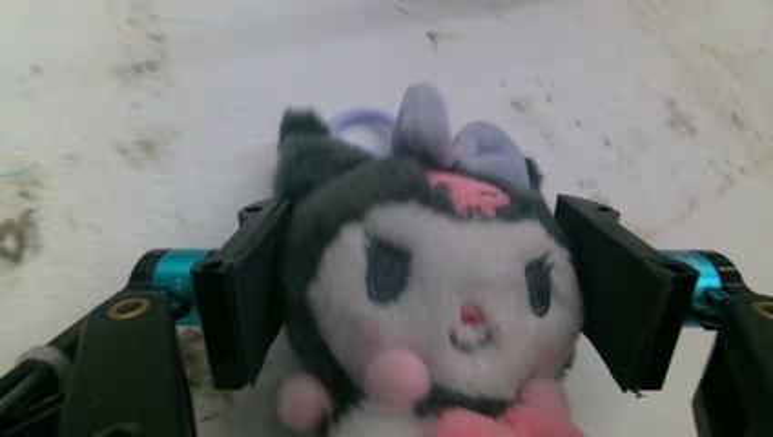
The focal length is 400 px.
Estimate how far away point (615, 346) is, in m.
0.079
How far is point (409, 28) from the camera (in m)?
0.180
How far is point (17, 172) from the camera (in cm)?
12.2
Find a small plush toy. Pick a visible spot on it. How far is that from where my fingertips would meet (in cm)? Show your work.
Where the fingertips would meet: at (420, 244), depth: about 11.4 cm
Small plush toy: at (432, 304), depth: about 7.1 cm
Forward = object depth - fingertip depth = 7.1 - 11.4 = -4.3 cm
Right of the fingertips: about -0.1 cm
Down from the fingertips: about 0.8 cm
Total distance = sqrt(forward^2 + right^2 + down^2) = sqrt((-4.3)^2 + (-0.1)^2 + 0.8^2) = 4.4 cm
